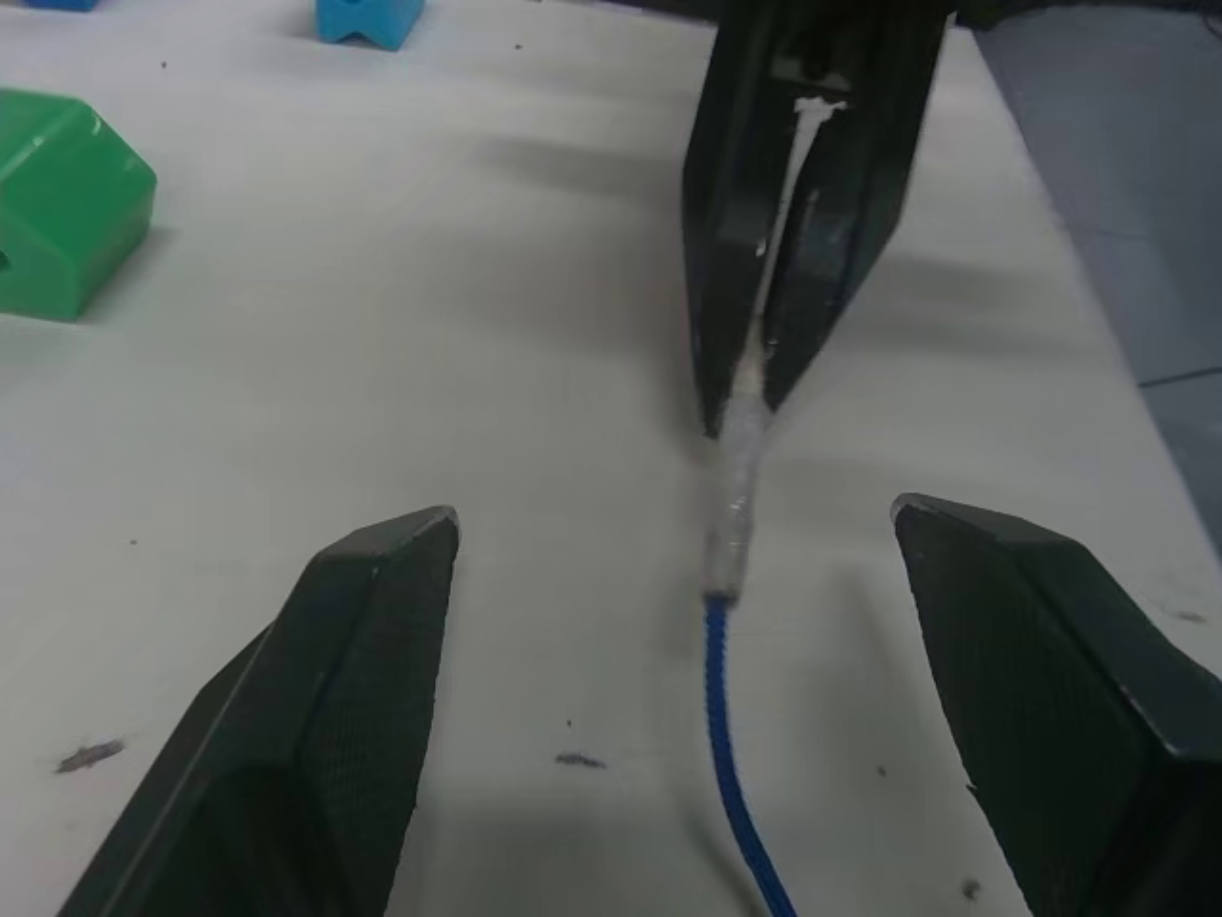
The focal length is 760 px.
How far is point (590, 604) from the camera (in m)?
0.108
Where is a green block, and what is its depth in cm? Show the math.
Position in the image: (79, 190)
Edge pixels: (78, 100), (78, 316)
Apparent size = 316 - 100 = 216 px
Actual size ≈ 3.8 cm
Depth = focal length · actual size / apparent size = 760 · 3.8 / 216 = 13.4 cm
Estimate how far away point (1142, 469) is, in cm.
13.2
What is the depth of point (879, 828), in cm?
9.0
